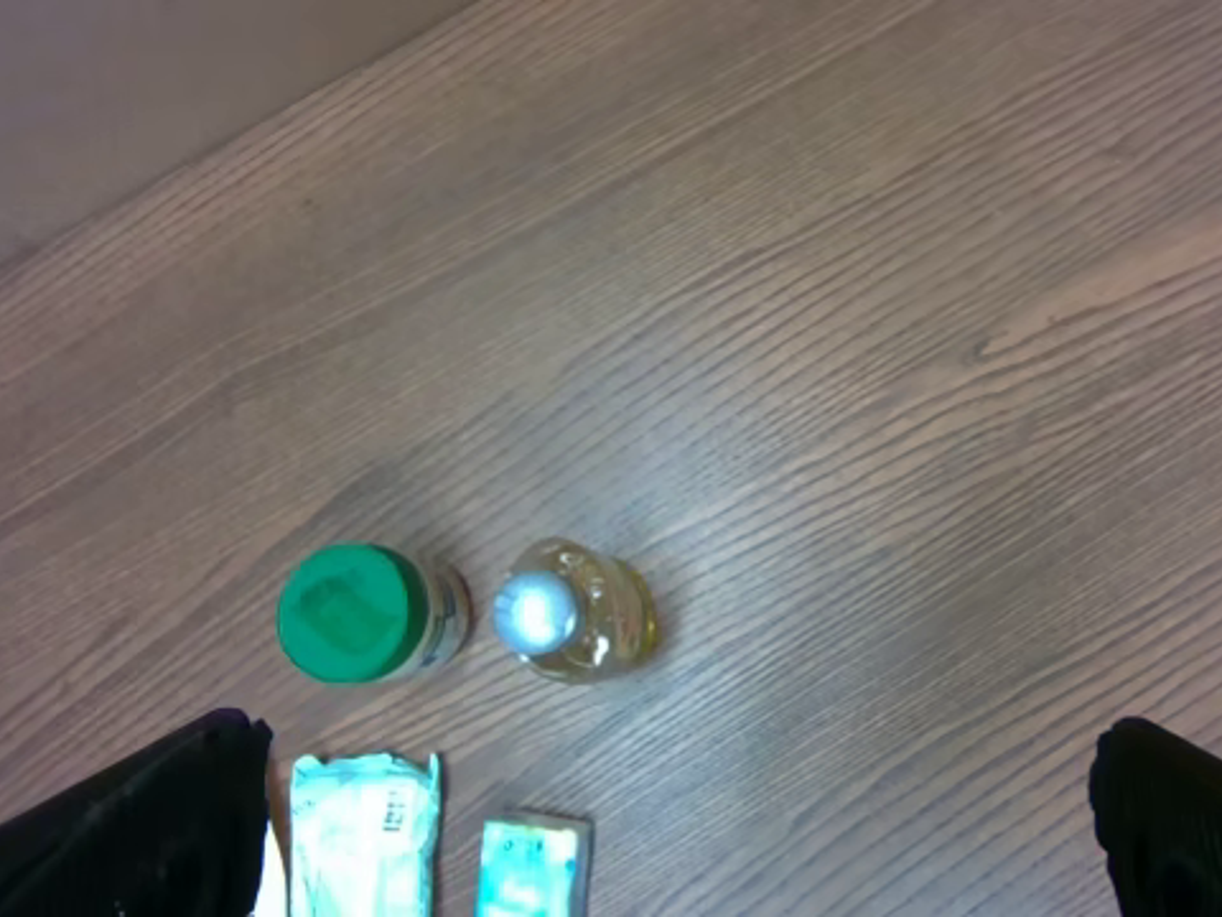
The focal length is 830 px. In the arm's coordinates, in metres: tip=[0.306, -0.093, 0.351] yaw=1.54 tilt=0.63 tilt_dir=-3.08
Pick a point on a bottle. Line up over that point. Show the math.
Bottle: at (370, 612)
Where the gripper would land: (744, 650)
Error right in the picture: about -0.174 m
Error up in the picture: about 0.018 m
Picture right, in the arm's axes = (cos(yaw), sin(yaw)) = (cos(1.54), sin(1.54)) = (0.031, 1.000)
Picture up, in the arm's axes = (-sin(yaw), cos(yaw)) = (-1.000, 0.031)
Move = error right * picture right + error up * picture up = -0.174 * (0.031, 1.000) + 0.018 * (-1.000, 0.031) = (-0.023, -0.173) m
Goal = tip + move = (0.306, -0.093) + (-0.023, -0.173) = (0.283, -0.266) m
Length of the move = sqrt((-0.023)^2 + (-0.173)^2) = 0.175 m
Already lined up (within 0.02 m)? 0.175 >= 0.02, so no
